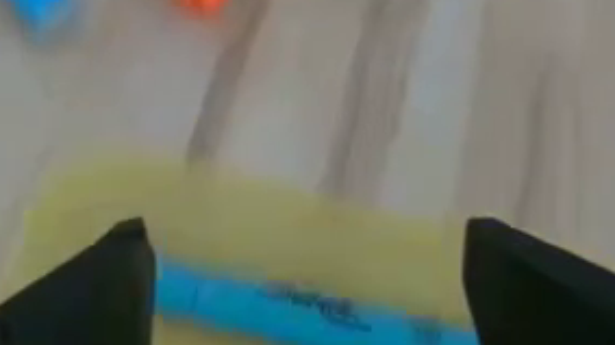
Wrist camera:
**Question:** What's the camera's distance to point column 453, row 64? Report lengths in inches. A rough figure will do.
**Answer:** around 11 inches

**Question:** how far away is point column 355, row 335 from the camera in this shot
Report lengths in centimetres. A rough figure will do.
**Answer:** around 22 centimetres

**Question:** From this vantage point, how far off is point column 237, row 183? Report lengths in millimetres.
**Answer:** around 240 millimetres

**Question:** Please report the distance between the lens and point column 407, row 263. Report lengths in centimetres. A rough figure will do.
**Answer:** around 24 centimetres

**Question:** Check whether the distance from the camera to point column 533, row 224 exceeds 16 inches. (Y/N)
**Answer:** N

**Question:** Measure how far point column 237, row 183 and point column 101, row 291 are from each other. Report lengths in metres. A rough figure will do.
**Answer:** around 0.16 metres

